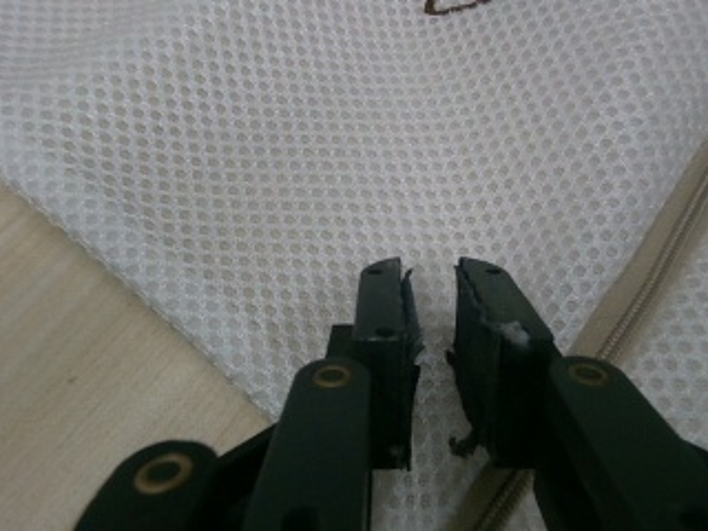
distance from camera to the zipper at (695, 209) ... 121 millimetres
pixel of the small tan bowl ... not found
